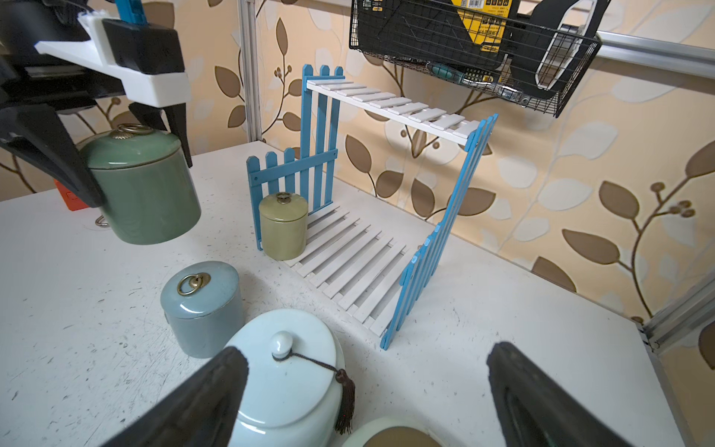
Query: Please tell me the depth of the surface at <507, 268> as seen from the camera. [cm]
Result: 57.1 centimetres
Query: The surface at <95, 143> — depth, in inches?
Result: 8.5 inches
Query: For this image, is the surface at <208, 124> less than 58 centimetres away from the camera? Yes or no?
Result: no
